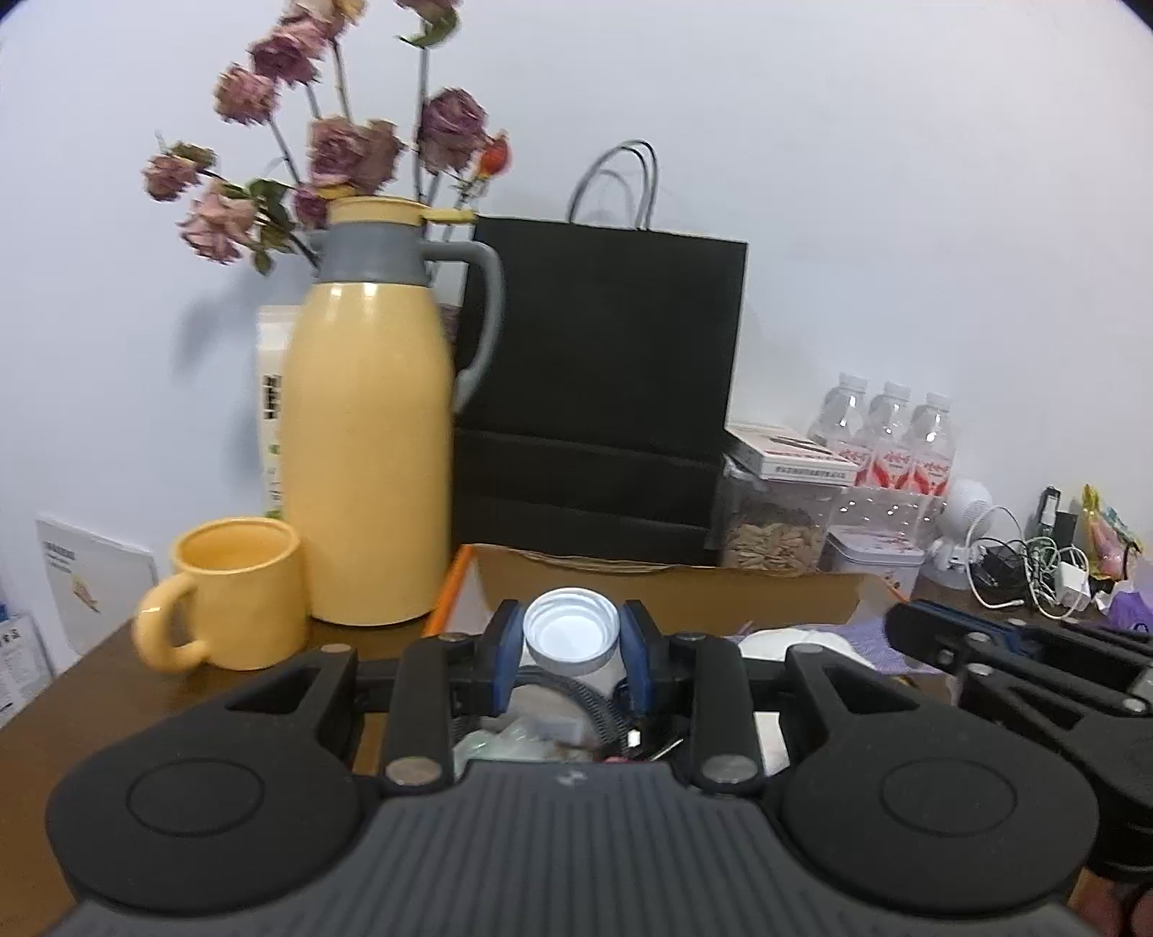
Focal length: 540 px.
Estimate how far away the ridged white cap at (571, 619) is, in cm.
15.2
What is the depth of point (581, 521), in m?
0.495
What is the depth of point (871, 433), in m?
0.544
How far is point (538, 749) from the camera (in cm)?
19.9
